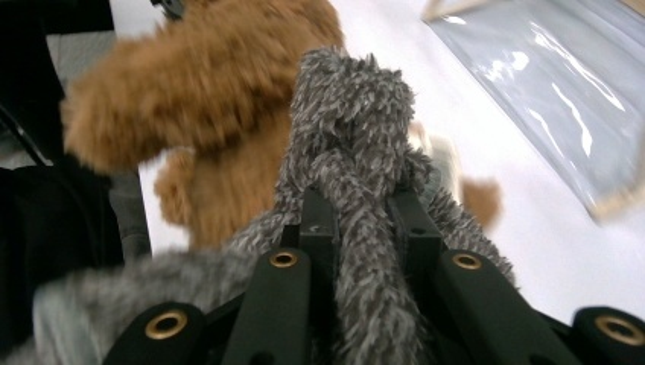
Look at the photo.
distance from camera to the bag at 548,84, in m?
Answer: about 0.29m
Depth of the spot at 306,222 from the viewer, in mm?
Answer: about 76mm
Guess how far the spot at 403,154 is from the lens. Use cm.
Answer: about 10cm
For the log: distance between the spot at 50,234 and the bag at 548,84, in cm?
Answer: about 45cm
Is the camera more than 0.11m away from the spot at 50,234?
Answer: yes
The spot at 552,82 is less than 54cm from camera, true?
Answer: yes
